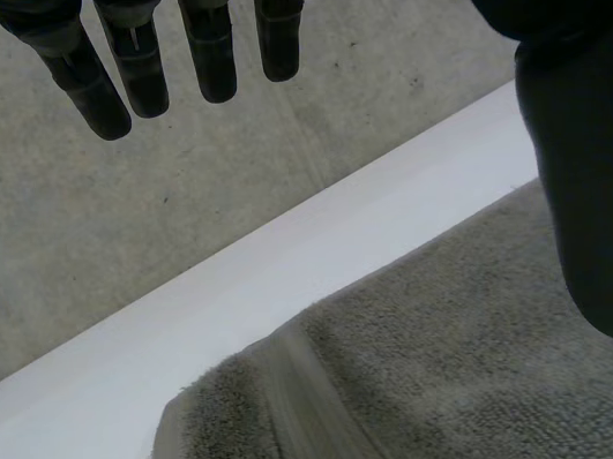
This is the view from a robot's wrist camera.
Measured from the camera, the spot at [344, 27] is 66.4 centimetres away.
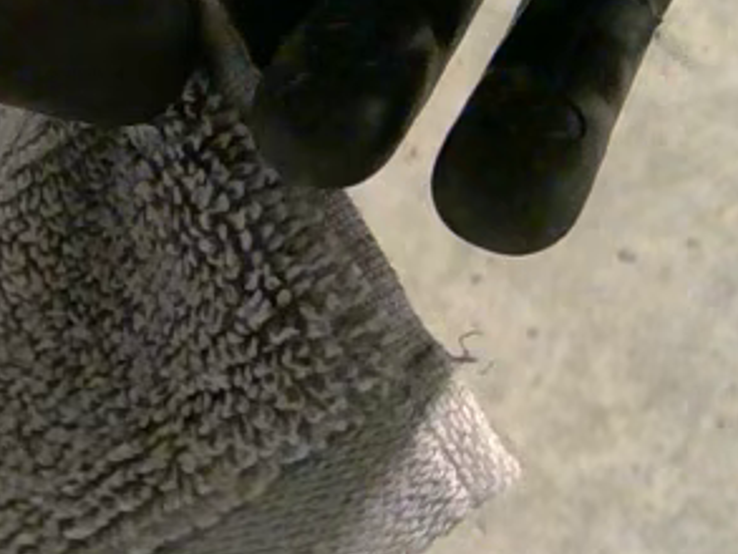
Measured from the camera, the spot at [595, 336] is 68.2 centimetres away.
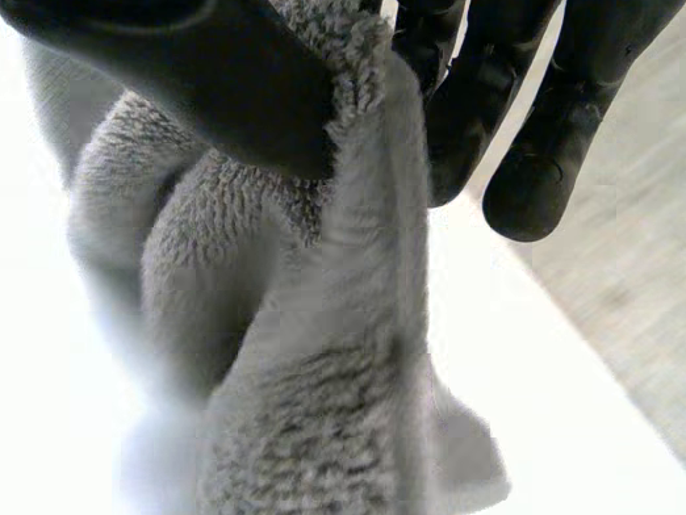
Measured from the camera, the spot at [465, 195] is 70.7 centimetres away.
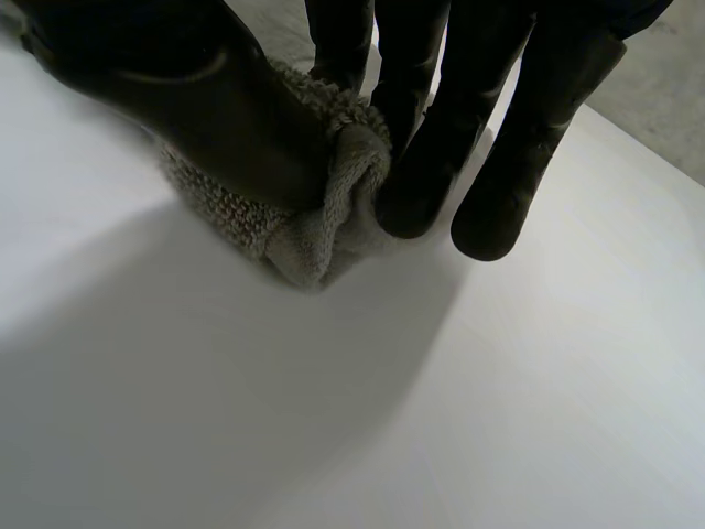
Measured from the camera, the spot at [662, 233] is 42.7 centimetres away.
